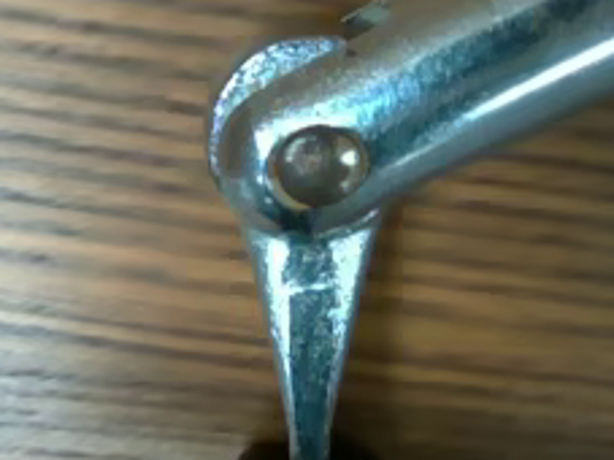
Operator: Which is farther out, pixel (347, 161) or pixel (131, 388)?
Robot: pixel (131, 388)
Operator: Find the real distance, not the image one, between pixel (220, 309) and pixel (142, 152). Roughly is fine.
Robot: 2 centimetres
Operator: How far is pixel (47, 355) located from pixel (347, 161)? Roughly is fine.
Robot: 4 centimetres
